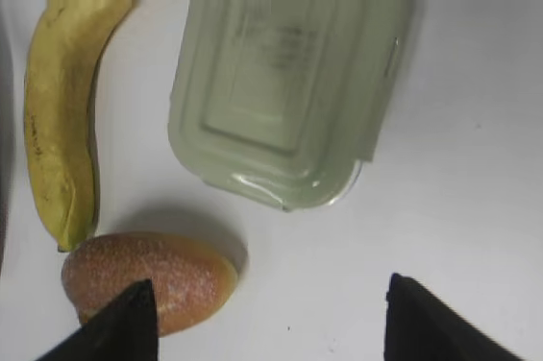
- Tell me the sideways offset of the banana at pixel (74, 29) relative to the end effector. I need it in millimeters. Use a full sentence.
- The off-center distance of the banana at pixel (74, 29) from the gripper centerline is 114mm to the left.
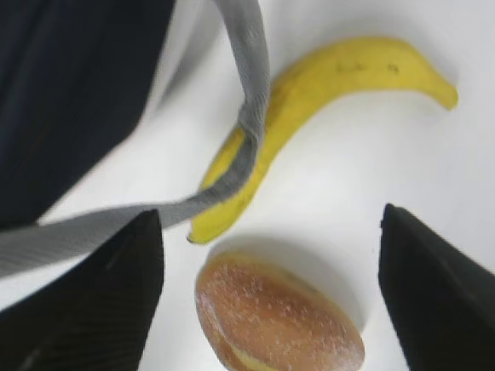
- Tell me the sideways offset of the banana at pixel (347, 66) relative to the end effector. I need it in millimeters. Use a full sentence.
- The off-center distance of the banana at pixel (347, 66) from the gripper centerline is 52mm to the right.
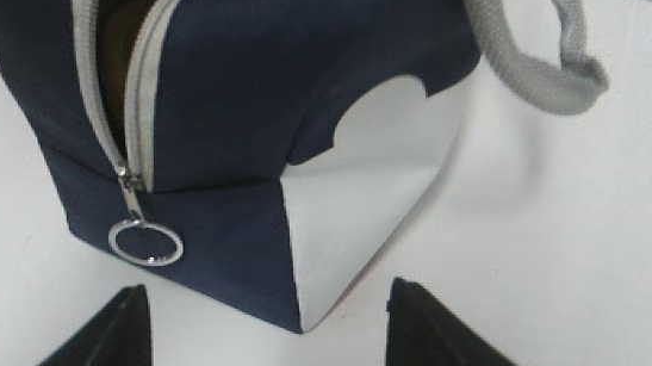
- Tell me the sideways offset of the grey strap at pixel (565, 91) relative to the end effector. I need it in millimeters. Use a full sentence.
- The off-center distance of the grey strap at pixel (565, 91) from the gripper centerline is 105mm to the right.
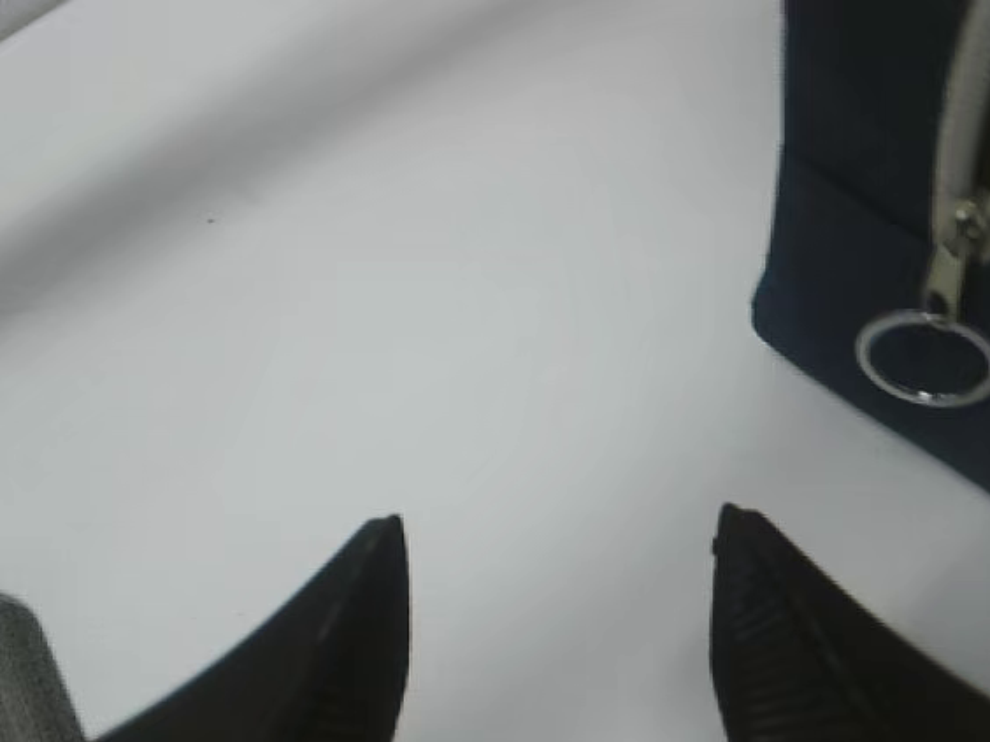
- Tell me the sideways offset of the bag at pixel (954, 123) relative to the end effector. I need it in millimeters. Use a full sentence.
- The off-center distance of the bag at pixel (954, 123) from the gripper centerline is 72mm to the right.
